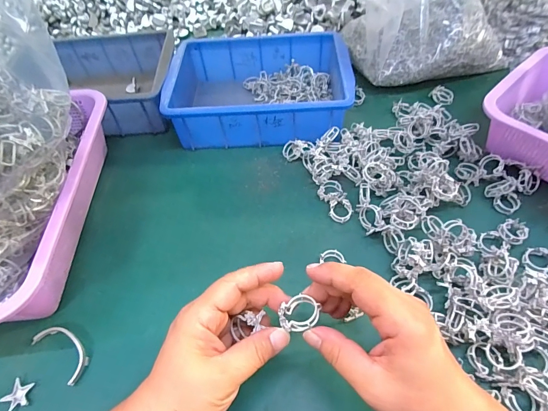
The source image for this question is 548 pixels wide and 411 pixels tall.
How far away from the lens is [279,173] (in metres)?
0.43

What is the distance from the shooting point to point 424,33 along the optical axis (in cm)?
45.4

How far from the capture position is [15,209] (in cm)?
28.8

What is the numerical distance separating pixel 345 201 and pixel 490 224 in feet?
0.52

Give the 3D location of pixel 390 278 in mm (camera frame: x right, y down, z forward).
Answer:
(117, 73, 331)

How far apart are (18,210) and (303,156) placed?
30.3cm

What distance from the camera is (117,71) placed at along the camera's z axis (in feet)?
1.84

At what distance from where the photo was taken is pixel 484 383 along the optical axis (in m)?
0.27

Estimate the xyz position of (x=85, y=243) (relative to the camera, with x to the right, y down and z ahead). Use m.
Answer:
(-0.219, 0.044, 0.382)

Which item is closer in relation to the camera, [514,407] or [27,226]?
[514,407]

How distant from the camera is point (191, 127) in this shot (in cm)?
43.0

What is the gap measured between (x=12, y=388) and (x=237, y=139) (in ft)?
1.14

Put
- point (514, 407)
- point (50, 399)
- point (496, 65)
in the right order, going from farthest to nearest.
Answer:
point (496, 65)
point (50, 399)
point (514, 407)

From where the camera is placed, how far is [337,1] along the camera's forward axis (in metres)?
0.58

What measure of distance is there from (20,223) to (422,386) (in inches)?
13.49

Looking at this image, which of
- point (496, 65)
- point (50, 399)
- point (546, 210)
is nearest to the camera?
point (50, 399)

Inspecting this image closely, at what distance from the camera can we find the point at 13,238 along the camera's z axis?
0.30 m

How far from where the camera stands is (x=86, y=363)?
30.2cm

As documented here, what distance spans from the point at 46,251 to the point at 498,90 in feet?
1.63

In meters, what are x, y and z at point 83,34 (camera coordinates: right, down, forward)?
(-0.355, -0.319, 0.616)

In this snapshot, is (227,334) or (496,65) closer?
(227,334)

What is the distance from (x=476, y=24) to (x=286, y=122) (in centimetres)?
30.8

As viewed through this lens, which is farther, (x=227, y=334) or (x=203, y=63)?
(x=203, y=63)
